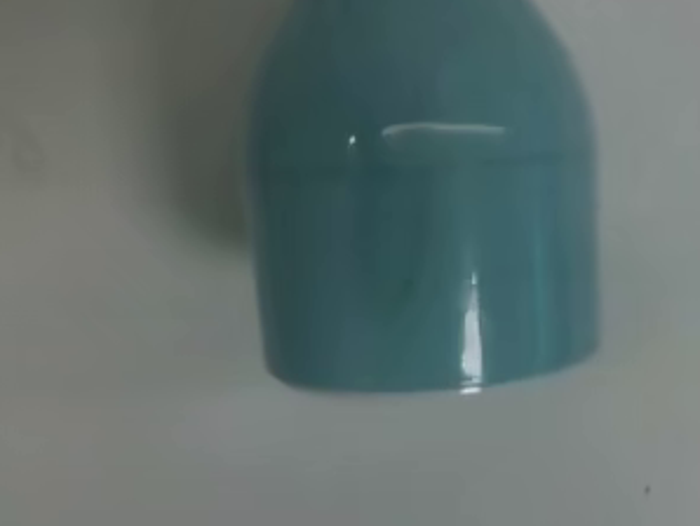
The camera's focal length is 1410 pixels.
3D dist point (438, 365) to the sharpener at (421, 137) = 1.5 inches
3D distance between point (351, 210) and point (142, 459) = 4.8 inches
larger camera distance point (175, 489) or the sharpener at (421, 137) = point (175, 489)
